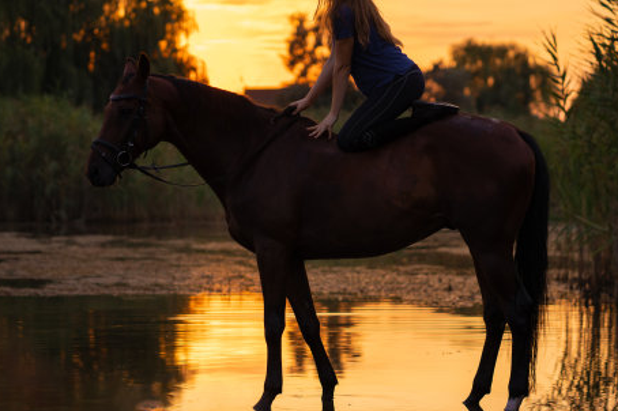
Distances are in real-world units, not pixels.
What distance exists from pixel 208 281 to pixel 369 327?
467cm

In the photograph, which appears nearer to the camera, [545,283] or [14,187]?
[545,283]

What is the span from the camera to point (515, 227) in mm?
7620

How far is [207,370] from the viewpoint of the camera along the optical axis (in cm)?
870

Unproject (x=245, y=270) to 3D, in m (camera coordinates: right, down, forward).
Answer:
(-0.81, 0.82, 16.93)

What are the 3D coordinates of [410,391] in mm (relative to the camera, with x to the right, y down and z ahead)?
(605, 1108, 7943)

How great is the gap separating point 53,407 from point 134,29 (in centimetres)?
3444

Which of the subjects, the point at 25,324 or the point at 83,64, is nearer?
the point at 25,324

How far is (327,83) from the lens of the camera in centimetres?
798

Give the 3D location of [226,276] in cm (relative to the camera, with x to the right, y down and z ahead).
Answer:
(-99, 86, 1591)

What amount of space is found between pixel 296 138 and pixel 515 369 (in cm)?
186

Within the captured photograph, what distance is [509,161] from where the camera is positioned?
755 centimetres

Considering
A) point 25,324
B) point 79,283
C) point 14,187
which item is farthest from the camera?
point 14,187

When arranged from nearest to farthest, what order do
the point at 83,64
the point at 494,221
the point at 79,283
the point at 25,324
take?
the point at 494,221
the point at 25,324
the point at 79,283
the point at 83,64

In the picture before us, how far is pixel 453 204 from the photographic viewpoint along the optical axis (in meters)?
7.58

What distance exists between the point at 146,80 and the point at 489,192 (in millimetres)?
2077

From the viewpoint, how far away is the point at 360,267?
17547mm

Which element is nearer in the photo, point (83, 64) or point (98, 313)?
point (98, 313)

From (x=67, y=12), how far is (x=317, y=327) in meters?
32.6

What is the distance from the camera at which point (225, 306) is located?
12.7 metres

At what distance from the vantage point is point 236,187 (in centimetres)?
783

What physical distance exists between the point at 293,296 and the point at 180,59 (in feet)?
117

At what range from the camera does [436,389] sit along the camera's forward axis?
8.03m
